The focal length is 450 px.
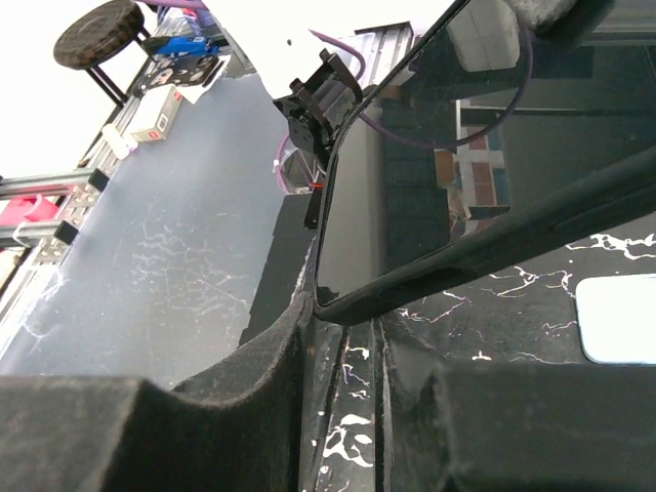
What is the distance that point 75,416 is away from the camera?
0.111 feet

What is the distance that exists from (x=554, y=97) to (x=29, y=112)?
2.215 m

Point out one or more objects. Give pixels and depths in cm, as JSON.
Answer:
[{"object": "phone", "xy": [464, 133], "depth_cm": 9.2}]

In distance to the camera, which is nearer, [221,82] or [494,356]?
[494,356]

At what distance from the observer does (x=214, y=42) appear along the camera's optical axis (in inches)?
35.09

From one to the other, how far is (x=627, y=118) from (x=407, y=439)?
0.055m

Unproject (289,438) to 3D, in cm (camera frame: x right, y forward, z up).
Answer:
(-0.8, 9.7, -4.2)

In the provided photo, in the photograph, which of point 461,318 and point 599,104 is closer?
point 599,104

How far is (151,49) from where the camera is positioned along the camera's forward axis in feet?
3.088

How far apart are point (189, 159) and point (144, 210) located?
4.23 inches

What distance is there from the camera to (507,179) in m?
0.076

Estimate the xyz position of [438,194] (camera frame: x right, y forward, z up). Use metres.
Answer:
(0.024, 0.093, 0.011)

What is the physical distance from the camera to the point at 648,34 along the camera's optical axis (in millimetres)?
62

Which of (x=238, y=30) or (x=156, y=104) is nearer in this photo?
(x=238, y=30)

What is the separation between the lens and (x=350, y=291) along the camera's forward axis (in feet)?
0.385

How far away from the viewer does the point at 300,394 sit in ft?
0.382

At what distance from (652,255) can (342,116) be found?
0.325m

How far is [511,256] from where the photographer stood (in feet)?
0.250
